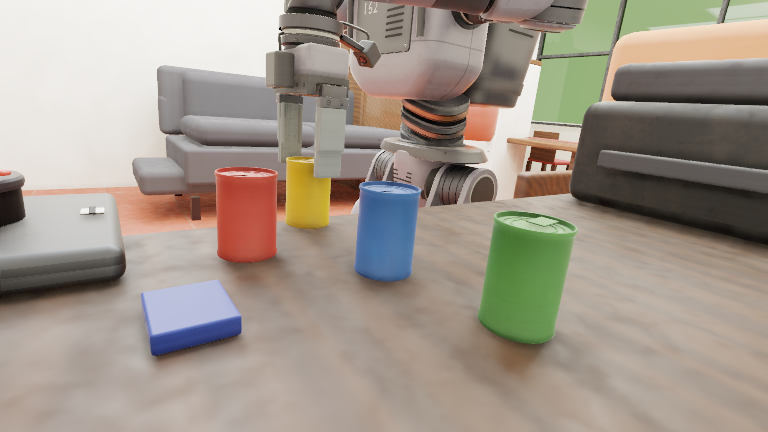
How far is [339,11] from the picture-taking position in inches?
41.44

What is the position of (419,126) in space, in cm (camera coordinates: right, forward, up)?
(8.9, 97.6, 22.6)

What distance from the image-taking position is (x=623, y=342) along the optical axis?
0.911 feet

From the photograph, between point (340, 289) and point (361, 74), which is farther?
point (361, 74)

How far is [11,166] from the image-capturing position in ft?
10.73

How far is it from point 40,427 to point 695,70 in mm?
870

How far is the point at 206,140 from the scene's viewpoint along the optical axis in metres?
2.91

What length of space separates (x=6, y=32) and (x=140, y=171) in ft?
5.61

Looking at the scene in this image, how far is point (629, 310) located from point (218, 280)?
335 mm

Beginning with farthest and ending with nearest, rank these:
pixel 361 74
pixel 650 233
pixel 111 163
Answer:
pixel 111 163
pixel 361 74
pixel 650 233

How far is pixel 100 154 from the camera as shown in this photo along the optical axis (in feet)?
11.80

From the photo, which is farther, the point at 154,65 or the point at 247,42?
the point at 247,42

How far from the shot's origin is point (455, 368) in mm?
232

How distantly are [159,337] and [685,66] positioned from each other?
2.699ft

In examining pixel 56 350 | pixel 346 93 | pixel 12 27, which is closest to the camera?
pixel 56 350

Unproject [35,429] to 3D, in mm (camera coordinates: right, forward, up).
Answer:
(-150, 167, -92)

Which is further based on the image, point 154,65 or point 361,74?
point 154,65

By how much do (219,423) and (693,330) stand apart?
1.124ft

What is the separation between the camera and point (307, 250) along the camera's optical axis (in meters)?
0.40

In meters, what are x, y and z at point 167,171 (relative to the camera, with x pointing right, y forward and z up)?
(-1.555, 2.782, 0.320)

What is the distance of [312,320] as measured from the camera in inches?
10.65

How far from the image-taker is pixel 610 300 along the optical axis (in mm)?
345

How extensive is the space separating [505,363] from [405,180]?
2.645 ft
